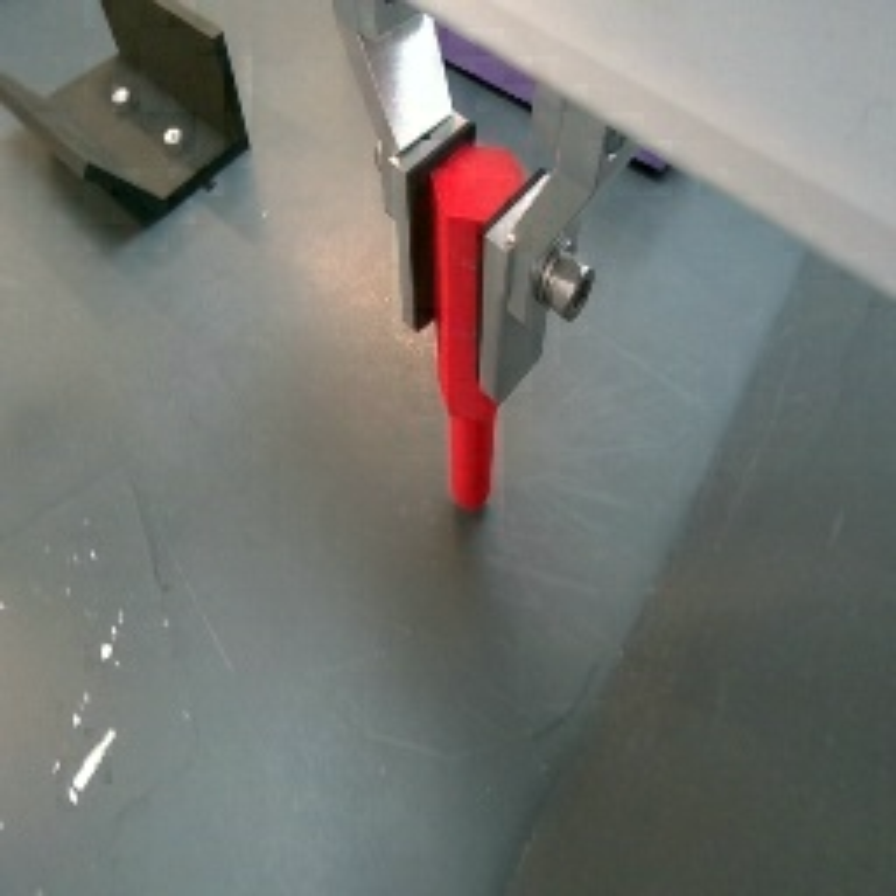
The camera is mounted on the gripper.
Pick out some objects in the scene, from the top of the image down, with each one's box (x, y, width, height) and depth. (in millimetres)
- black metal bracket: [0, 0, 248, 220]; 313 mm
- purple plastic part: [438, 28, 230, 144]; 329 mm

